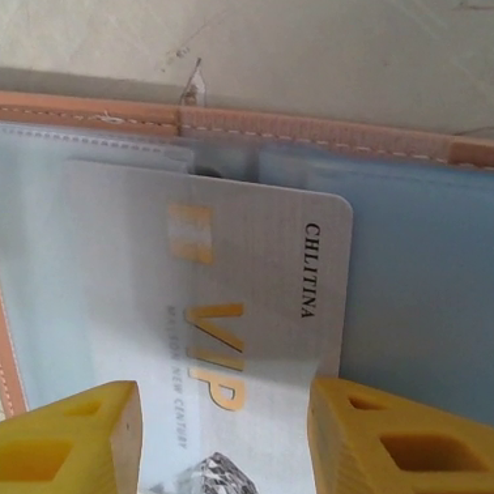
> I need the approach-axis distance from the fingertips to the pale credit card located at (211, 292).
0.010 m
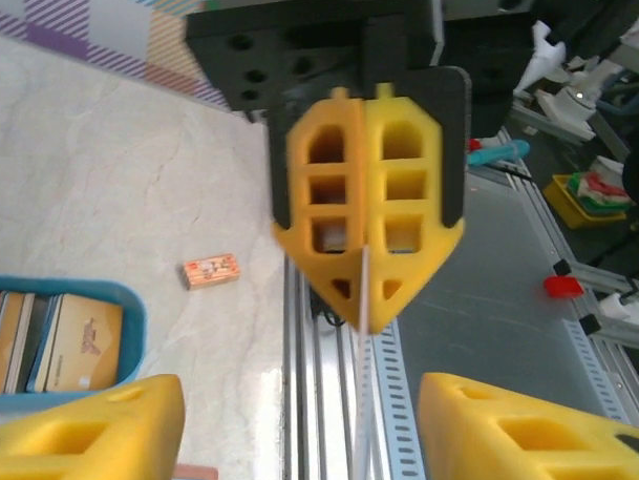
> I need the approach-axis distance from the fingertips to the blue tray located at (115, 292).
0.250 m
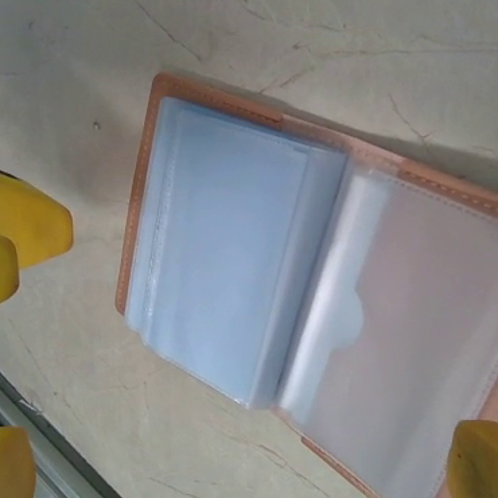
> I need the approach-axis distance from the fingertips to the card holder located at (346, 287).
0.081 m
